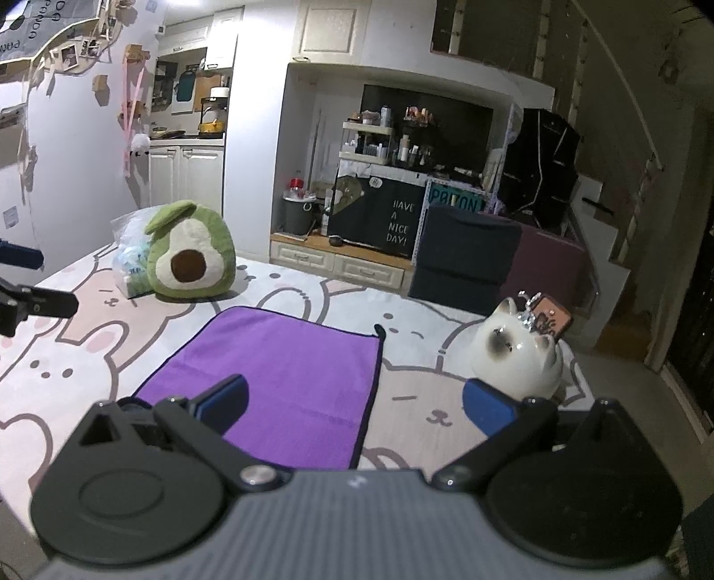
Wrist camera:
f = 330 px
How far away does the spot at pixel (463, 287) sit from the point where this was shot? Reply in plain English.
Close to 1.30m.
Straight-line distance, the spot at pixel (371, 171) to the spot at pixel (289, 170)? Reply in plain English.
Looks like 0.64m.
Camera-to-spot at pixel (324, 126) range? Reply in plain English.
Maybe 2.33m.
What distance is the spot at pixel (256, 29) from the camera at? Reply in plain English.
It's roughly 1.62m from the lens.
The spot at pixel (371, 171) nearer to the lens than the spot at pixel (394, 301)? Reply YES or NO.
NO
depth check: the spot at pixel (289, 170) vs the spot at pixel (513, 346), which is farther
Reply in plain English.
Looks like the spot at pixel (289, 170).
